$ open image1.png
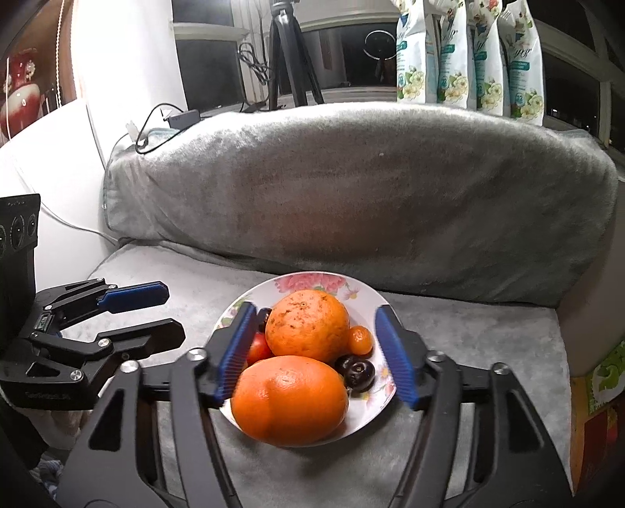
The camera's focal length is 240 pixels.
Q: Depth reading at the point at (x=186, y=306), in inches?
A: about 11.2 inches
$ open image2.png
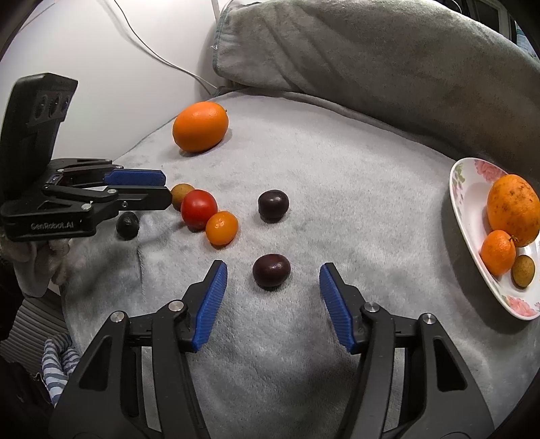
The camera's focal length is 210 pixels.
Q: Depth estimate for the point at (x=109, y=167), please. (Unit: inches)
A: about 5.8 inches
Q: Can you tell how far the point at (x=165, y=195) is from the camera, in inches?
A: about 5.7 inches
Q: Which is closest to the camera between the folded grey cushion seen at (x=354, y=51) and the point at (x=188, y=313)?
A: the point at (x=188, y=313)
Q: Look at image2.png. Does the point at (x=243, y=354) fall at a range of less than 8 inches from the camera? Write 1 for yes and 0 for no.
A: 1
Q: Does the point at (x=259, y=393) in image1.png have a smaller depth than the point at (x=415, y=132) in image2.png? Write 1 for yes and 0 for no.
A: 1
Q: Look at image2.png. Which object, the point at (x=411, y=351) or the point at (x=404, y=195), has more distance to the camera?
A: the point at (x=404, y=195)
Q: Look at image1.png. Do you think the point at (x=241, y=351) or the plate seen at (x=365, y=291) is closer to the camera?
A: the point at (x=241, y=351)
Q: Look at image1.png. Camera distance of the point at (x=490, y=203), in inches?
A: about 6.5 inches
